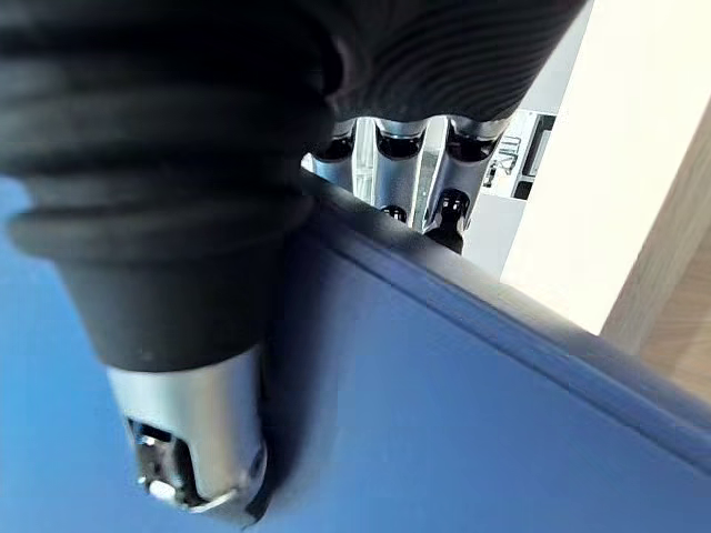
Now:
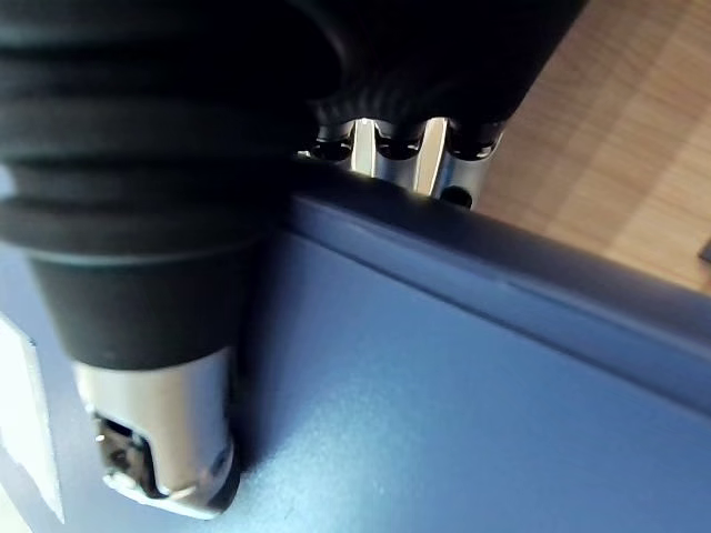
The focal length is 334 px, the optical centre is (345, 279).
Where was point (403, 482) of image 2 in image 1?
out of view
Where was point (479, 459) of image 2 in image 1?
out of view
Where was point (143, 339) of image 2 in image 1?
on the gripper
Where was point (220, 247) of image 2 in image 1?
on the gripper
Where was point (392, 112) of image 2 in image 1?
on the gripper
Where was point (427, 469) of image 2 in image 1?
out of view
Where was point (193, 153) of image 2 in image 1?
on the gripper
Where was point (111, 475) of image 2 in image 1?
on the gripper
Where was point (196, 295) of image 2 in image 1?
on the gripper
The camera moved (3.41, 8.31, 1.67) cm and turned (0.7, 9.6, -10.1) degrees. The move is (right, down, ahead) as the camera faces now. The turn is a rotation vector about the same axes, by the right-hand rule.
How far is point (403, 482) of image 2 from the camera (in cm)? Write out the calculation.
Same point in image 1: out of view, so can't triangulate
Depth by eye ≈ 7.4 cm
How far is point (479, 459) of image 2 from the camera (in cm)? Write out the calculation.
Same point in image 1: out of view, so can't triangulate
Depth by eye ≈ 6.5 cm
